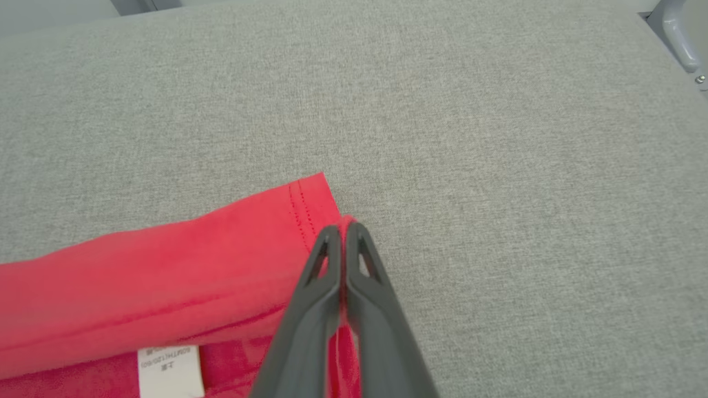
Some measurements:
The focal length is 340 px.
How much is the distance from the surface at (140, 290) to the surface at (224, 87)?
Answer:
approximately 5.6in
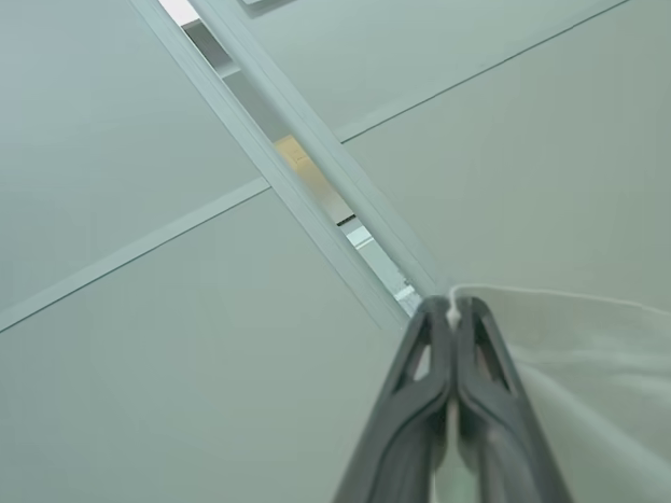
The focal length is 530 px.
How much is the distance from the surface at (57, 391) to the surface at (128, 135)?
Answer:
approximately 11.1in
